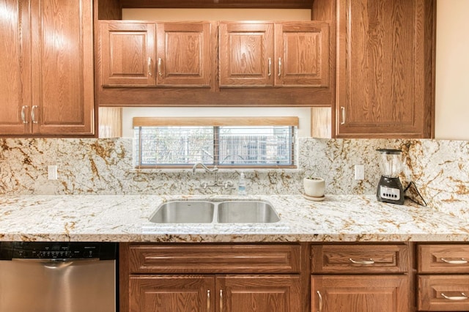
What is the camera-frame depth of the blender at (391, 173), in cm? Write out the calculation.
Edges: (390, 148), (390, 203)
True size parallel to the image plane: about 38.6 cm
Apparent size = 203 - 148 = 55 px
Focal length: about 250 px
Distance = focal length * true size / apparent size = 250 * 38.6 / 55 = 175.5 cm
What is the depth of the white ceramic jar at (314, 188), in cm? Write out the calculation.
Edges: (303, 186), (325, 186)
True size parallel to the image plane: about 16.3 cm
Apparent size = 325 - 303 = 22 px
Distance = focal length * true size / apparent size = 250 * 16.3 / 22 = 185.2 cm
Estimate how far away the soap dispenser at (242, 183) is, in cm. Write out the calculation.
Edges: (242, 172), (242, 195)
True size parallel to the image plane: about 18.1 cm
Apparent size = 195 - 172 = 23 px
Distance = focal length * true size / apparent size = 250 * 18.1 / 23 = 196.7 cm
